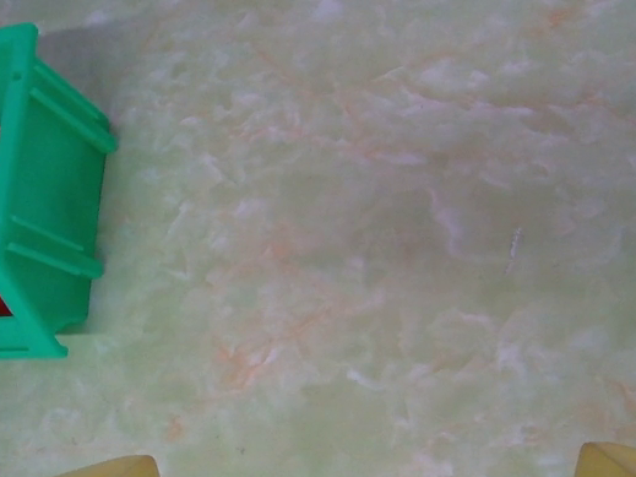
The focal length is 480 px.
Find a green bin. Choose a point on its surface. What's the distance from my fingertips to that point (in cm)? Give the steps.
Where the fingertips would meet: pixel (366, 472), depth ~ 9.3 cm
Green bin: pixel (48, 174), depth ~ 27.0 cm
Ahead = object depth - fingertip depth = 27.0 - 9.3 = 17.7 cm
Right of the fingertips ~ -17.8 cm
Down from the fingertips ~ -10.0 cm
Total distance = sqrt(ahead**2 + right**2 + down**2) = sqrt(17.7**2 + (-17.8)**2 + (-10.0)**2) = 27.0 cm
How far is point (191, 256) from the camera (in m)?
0.295
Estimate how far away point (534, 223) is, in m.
0.259
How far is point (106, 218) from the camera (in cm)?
31.5
